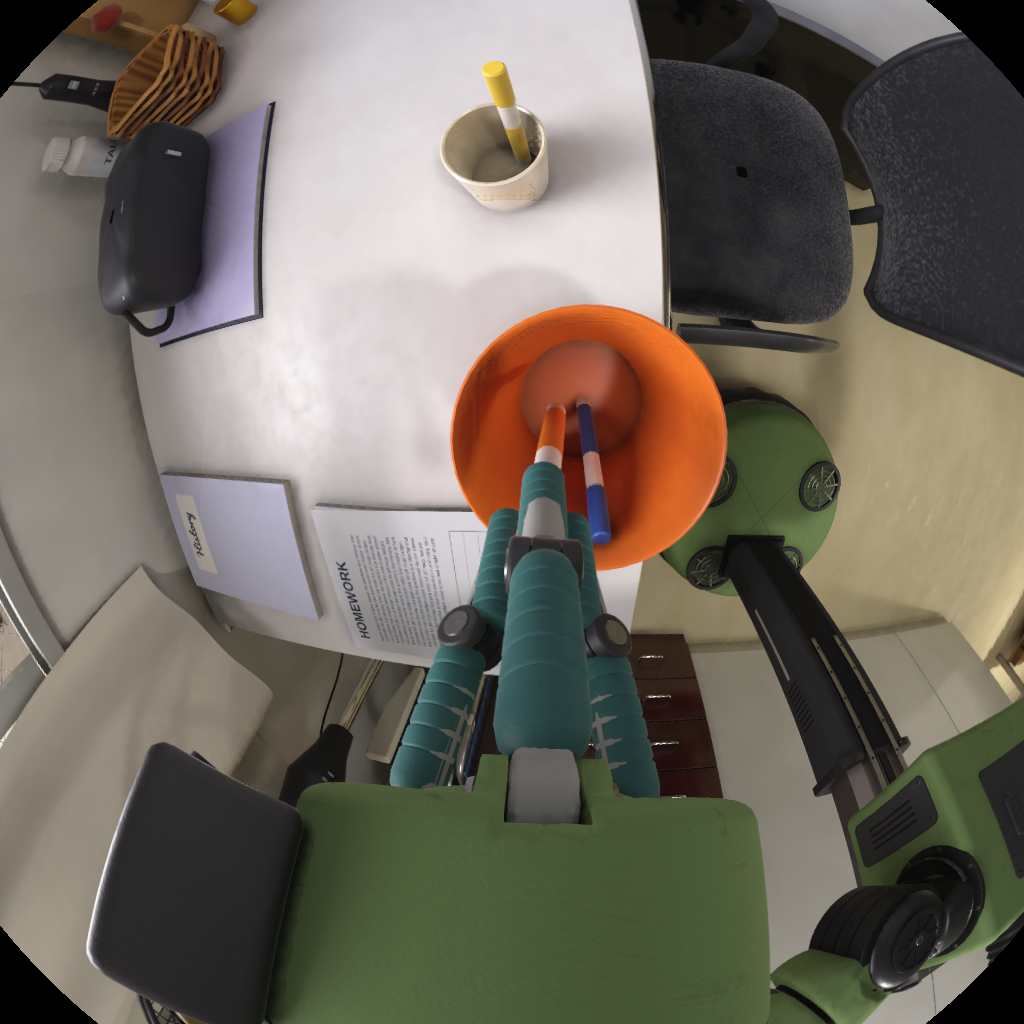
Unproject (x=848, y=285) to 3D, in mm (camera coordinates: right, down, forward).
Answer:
(540, -364, 398)

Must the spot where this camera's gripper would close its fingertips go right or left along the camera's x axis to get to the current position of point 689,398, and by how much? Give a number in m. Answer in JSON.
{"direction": "right", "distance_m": 0.094}

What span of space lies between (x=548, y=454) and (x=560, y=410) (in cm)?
6.4

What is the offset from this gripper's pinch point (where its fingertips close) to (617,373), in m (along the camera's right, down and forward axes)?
(0.079, -0.121, 0.179)

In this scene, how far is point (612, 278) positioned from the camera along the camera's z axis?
277 mm

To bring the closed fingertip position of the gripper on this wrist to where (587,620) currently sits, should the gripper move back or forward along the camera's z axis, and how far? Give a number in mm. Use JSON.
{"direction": "back", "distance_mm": 29}

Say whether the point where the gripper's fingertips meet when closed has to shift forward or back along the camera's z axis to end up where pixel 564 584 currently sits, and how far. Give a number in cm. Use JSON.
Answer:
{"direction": "back", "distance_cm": 6.0}

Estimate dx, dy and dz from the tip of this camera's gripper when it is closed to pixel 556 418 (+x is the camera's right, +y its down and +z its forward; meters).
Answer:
(0.014, -0.055, 0.074)

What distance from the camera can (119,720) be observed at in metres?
0.277

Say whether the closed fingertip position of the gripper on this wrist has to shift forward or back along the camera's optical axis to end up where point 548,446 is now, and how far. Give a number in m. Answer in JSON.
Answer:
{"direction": "forward", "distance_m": 0.043}

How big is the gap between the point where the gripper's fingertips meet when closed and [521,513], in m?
0.023

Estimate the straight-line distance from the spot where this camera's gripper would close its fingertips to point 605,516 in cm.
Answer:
11.7

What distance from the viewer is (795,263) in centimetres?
40.0

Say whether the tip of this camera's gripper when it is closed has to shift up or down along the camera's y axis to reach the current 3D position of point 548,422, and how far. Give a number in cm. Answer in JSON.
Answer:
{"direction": "up", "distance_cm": 5.2}

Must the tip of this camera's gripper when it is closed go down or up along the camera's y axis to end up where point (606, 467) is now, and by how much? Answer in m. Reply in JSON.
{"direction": "up", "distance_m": 0.042}

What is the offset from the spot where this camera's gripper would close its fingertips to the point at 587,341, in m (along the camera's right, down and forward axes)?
(0.053, -0.145, 0.171)

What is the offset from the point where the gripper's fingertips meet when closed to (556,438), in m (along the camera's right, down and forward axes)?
(0.011, -0.040, 0.052)

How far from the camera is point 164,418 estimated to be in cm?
39.4
